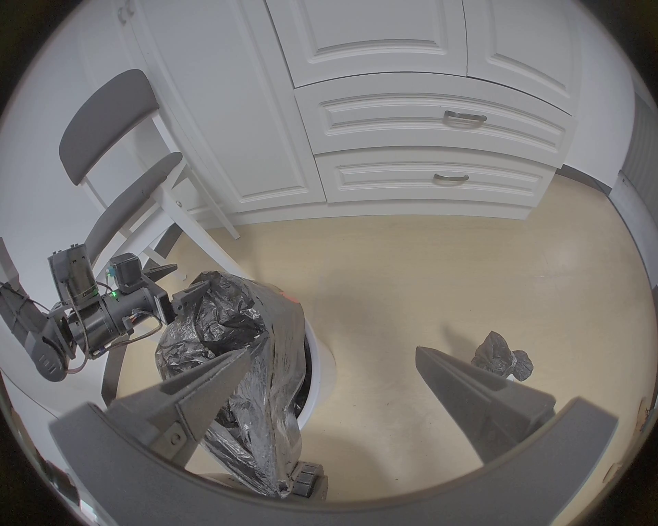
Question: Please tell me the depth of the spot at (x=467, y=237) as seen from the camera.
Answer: 49.8 centimetres

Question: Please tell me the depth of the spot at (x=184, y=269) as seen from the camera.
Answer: 72.3 centimetres

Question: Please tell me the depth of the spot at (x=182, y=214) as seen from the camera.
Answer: 25.7 centimetres

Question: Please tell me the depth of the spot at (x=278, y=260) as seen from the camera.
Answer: 61.7 centimetres

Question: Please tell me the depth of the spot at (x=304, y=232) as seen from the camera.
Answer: 66.5 centimetres

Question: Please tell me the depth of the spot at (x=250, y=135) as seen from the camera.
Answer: 41.9 centimetres

